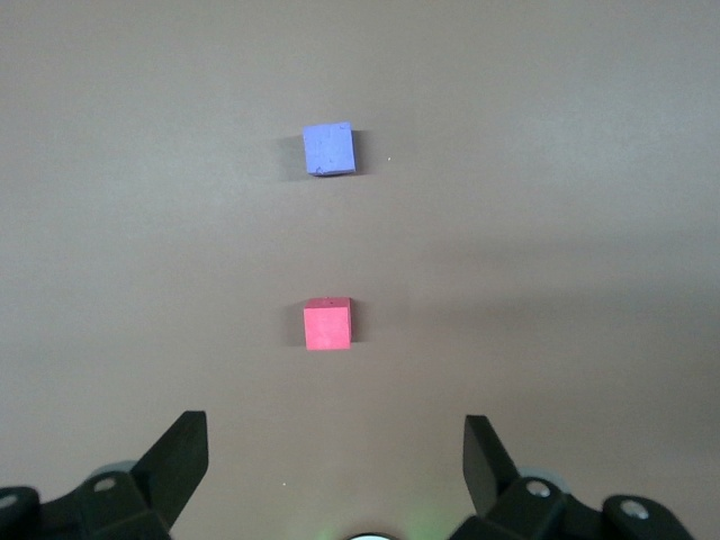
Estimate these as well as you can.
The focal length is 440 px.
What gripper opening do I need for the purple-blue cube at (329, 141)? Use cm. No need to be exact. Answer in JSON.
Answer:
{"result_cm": 6}
